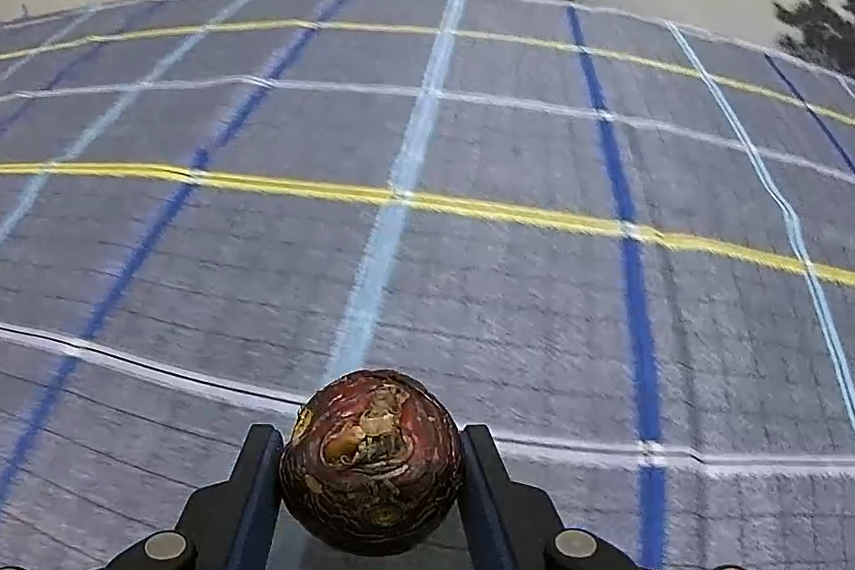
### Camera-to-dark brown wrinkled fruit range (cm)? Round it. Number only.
10

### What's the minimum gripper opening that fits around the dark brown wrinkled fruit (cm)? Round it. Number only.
4

